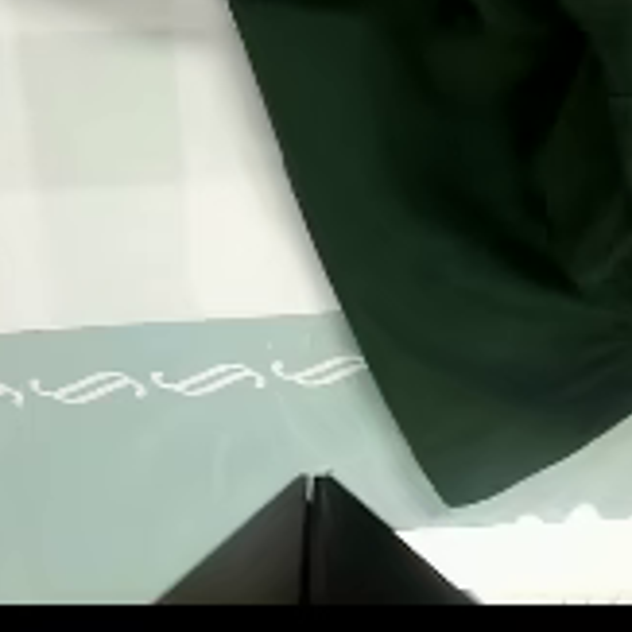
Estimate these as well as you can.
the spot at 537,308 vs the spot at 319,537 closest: The spot at 319,537.
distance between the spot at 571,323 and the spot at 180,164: 130 mm.
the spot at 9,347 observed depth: 267 mm.
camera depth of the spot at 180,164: 253 mm.
